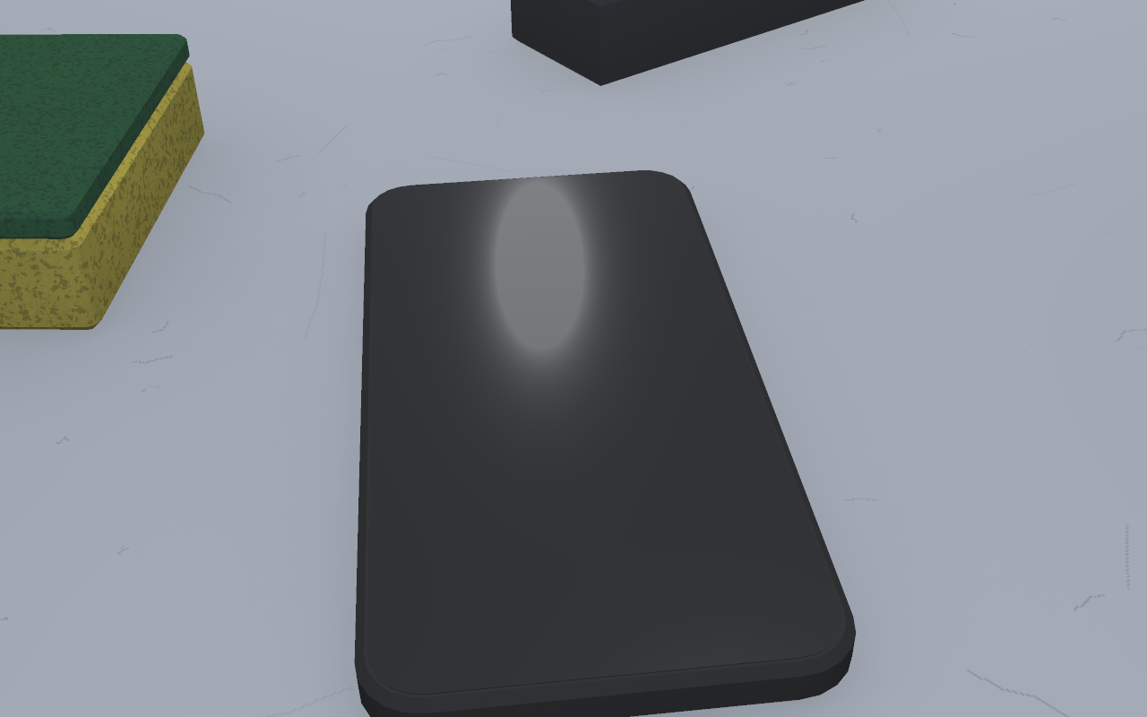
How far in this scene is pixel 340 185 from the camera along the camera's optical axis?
1.055ft

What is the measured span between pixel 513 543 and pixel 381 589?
2.2 centimetres

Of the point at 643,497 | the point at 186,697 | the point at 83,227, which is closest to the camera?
the point at 186,697

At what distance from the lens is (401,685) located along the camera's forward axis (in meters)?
0.186

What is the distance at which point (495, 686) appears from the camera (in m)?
0.186

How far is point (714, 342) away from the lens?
25.2cm

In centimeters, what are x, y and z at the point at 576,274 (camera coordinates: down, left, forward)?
(-1.7, -0.1, 27.2)

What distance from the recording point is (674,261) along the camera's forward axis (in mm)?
276

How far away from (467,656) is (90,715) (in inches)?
2.19

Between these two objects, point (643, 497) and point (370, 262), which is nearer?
point (643, 497)

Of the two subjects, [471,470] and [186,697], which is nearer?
[186,697]

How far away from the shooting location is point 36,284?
0.264 metres

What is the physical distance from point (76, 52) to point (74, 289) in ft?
0.270

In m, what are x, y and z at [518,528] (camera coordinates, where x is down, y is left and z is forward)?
(0.027, 0.009, 0.211)

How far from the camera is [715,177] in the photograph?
323 mm

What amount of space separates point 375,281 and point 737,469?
3.54 inches

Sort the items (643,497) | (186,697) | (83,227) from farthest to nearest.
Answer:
(83,227)
(643,497)
(186,697)

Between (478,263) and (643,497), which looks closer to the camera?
(643,497)

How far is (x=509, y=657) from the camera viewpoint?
0.623 feet

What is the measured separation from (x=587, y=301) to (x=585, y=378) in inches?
1.01

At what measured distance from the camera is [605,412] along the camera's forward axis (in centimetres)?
23.5

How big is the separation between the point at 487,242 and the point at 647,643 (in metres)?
0.116

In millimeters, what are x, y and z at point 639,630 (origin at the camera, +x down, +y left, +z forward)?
(40, -10, 194)
